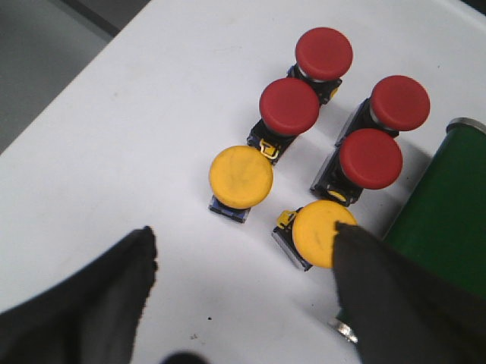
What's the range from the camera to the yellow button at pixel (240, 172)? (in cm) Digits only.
21.9

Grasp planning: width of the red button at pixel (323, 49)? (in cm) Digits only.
3.8

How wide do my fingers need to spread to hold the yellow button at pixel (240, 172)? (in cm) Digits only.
3.7

